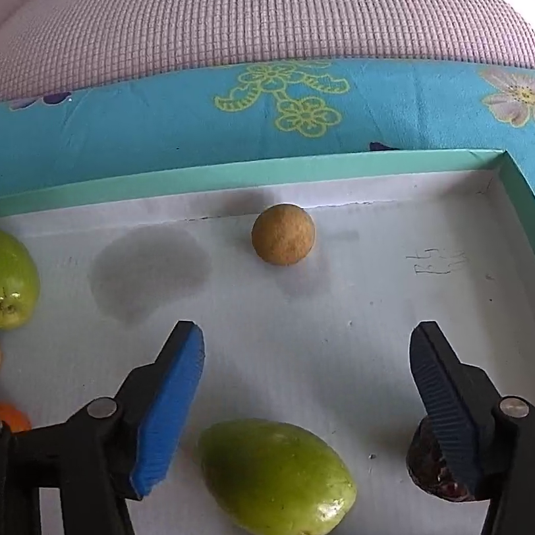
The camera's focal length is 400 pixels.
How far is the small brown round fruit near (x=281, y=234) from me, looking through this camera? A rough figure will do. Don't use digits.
Sixteen centimetres
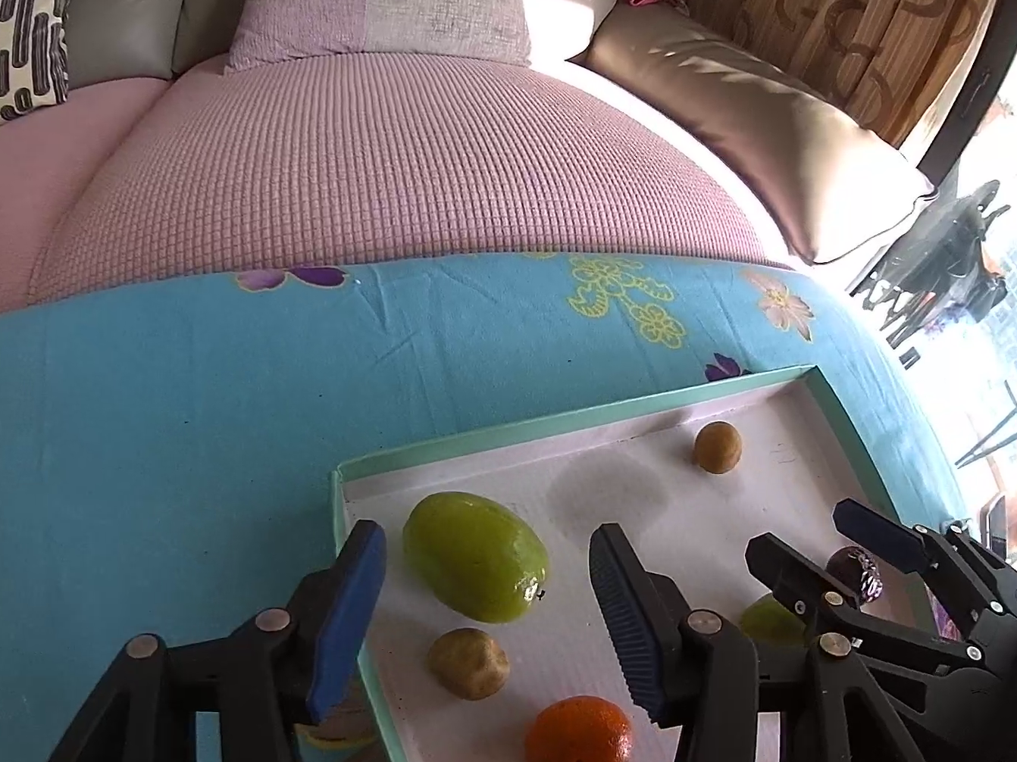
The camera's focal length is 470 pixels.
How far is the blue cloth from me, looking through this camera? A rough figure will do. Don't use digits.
Fifteen centimetres
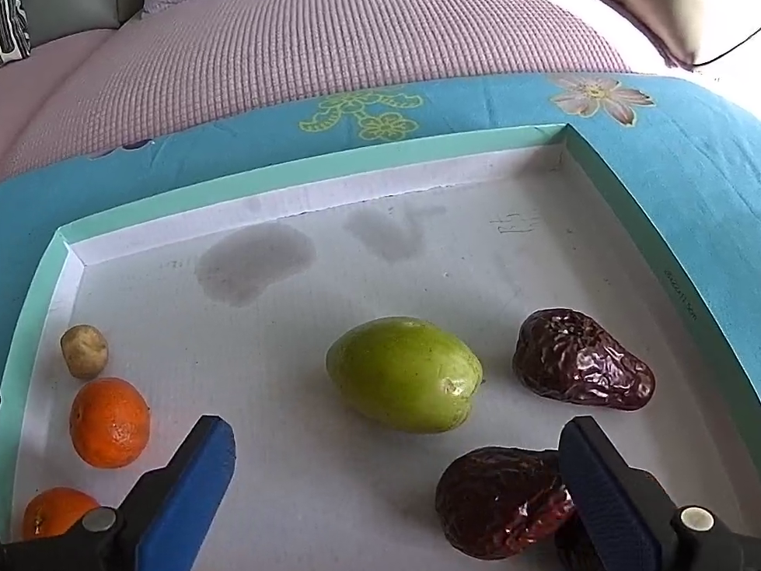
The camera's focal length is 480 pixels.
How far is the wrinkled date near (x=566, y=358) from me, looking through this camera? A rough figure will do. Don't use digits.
Fifteen centimetres
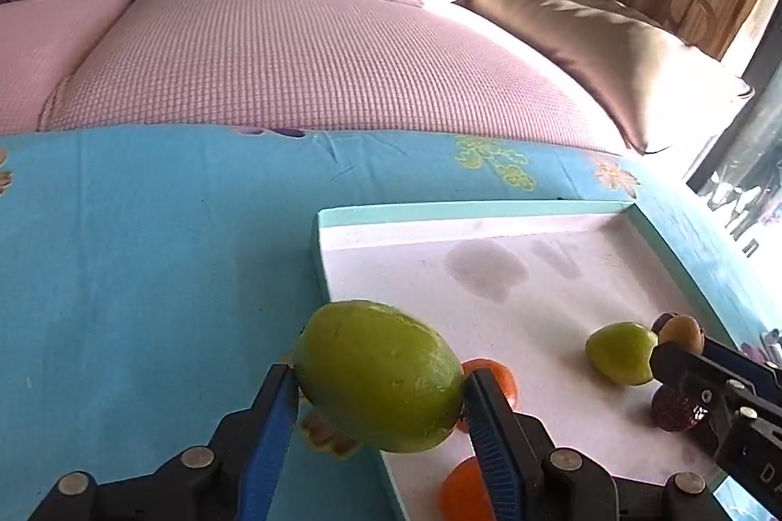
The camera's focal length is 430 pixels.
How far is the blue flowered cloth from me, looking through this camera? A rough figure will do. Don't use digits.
Seventeen centimetres
